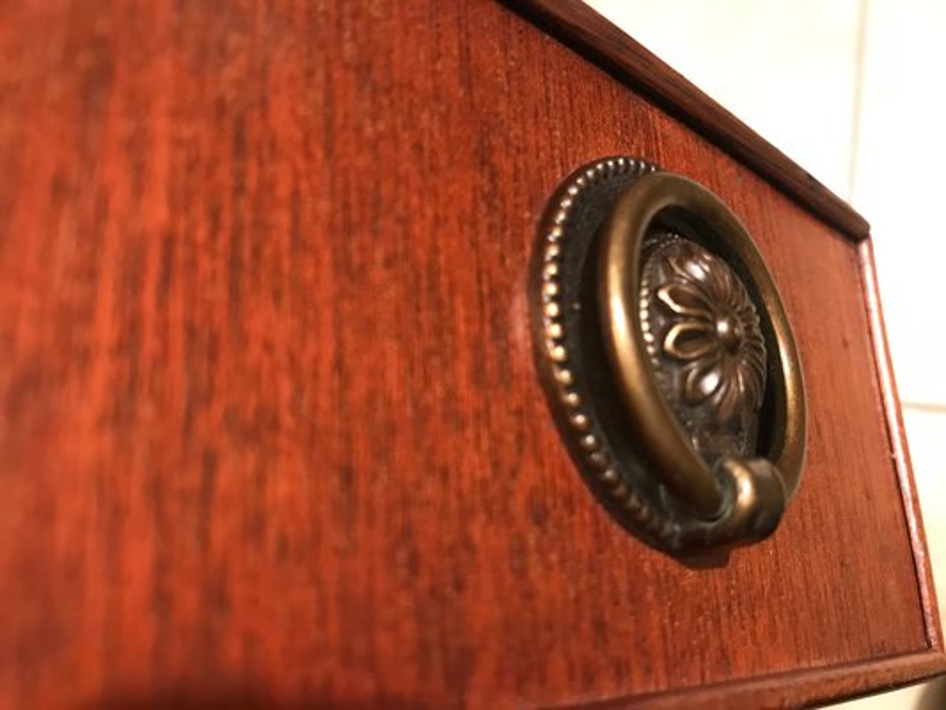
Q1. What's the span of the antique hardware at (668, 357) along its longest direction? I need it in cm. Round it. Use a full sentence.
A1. Tip to tip, the antique hardware at (668, 357) measures about 5 centimeters.

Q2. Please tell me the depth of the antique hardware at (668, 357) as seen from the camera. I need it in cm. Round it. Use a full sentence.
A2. The depth of the antique hardware at (668, 357) is 17 centimeters.

